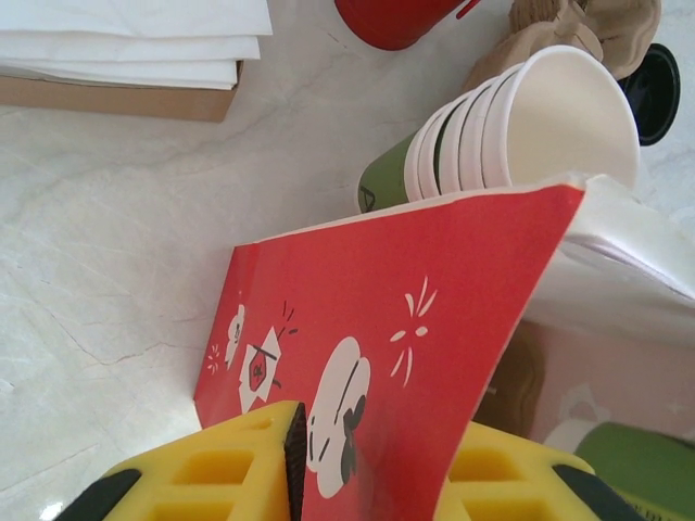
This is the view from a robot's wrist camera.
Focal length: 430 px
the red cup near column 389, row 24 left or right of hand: Right
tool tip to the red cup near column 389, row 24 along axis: 29 cm
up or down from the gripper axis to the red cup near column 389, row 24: Up
